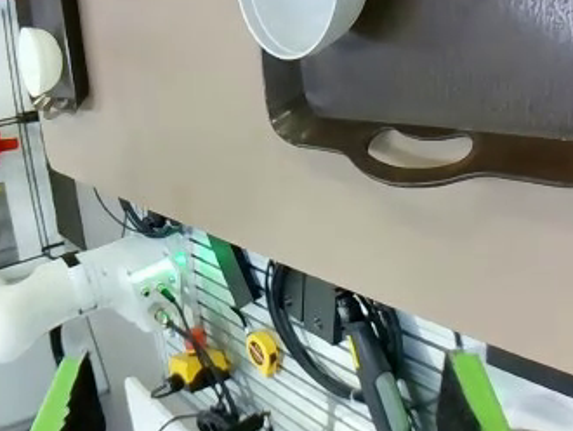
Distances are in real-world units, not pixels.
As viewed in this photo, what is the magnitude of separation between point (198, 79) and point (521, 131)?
369 millimetres

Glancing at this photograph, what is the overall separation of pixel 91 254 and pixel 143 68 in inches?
18.81

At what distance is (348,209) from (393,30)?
0.486 ft

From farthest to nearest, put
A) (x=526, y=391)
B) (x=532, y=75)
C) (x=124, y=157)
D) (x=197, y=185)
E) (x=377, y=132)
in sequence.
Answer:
(x=124, y=157) → (x=197, y=185) → (x=526, y=391) → (x=377, y=132) → (x=532, y=75)

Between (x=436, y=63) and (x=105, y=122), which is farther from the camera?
(x=105, y=122)

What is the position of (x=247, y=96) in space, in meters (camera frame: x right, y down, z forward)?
(-0.035, -0.106, 0.556)

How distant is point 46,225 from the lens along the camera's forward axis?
4.281m

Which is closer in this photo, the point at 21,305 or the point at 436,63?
the point at 436,63

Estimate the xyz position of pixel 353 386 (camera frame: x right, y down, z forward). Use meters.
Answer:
(0.089, 0.226, 0.809)

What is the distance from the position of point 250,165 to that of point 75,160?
0.534 m

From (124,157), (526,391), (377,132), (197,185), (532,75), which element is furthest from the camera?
(124,157)

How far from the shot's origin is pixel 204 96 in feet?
2.041

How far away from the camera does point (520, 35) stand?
1.061ft

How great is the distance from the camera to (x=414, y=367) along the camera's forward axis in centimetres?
69.6

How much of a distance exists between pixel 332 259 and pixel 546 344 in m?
0.202

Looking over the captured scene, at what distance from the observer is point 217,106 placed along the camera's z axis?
0.602 meters

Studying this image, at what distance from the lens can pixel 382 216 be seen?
45.6 centimetres

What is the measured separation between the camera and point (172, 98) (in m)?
0.680

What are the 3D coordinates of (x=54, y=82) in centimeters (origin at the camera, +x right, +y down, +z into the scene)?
(-35.3, -20.2, 90.3)

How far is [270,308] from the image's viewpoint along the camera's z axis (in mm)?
867

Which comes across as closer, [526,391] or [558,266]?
[558,266]

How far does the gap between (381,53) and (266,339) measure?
607mm

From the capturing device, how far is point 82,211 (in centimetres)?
436.0
